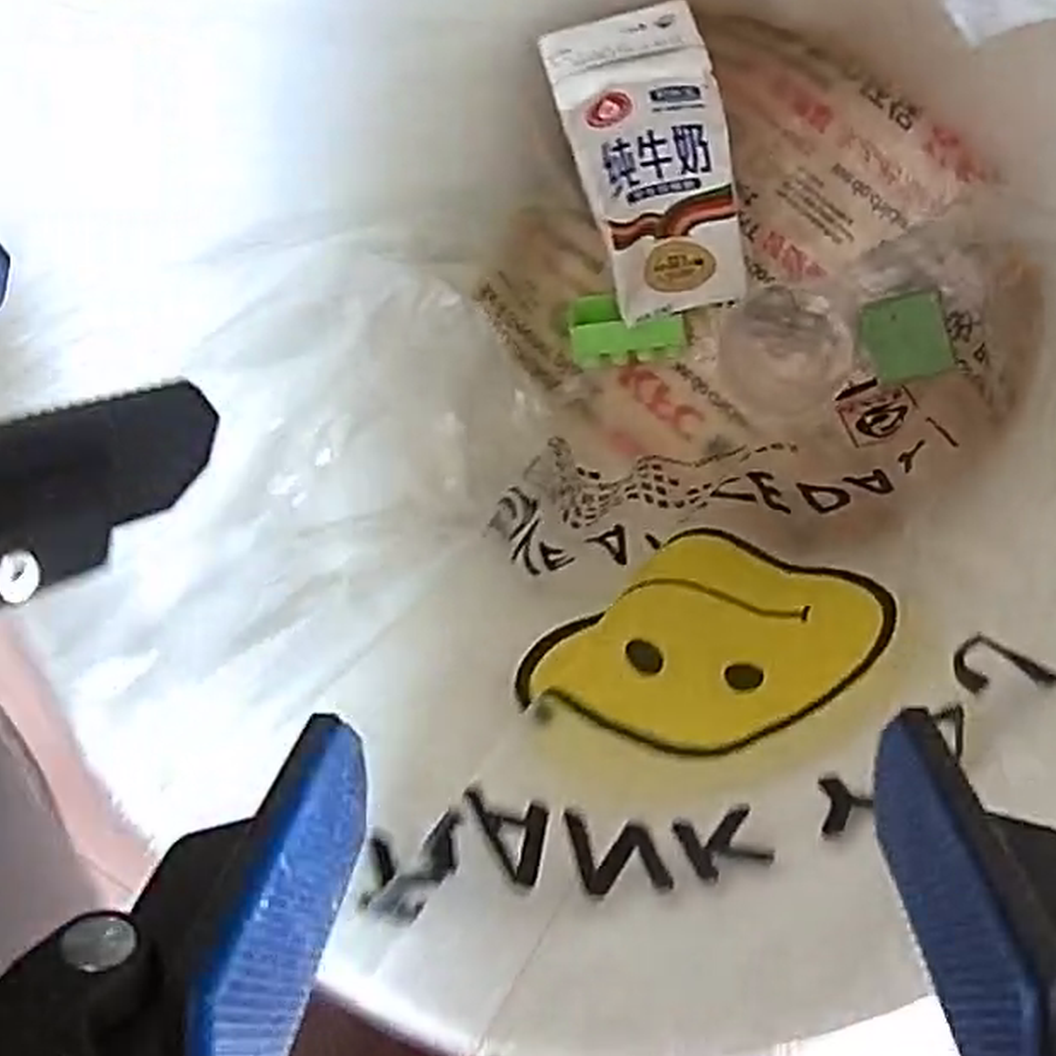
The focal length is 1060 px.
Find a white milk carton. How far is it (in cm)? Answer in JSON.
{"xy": [654, 182], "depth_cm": 33.3}
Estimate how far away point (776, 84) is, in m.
0.373
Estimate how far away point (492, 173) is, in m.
0.339
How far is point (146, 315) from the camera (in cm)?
22.4
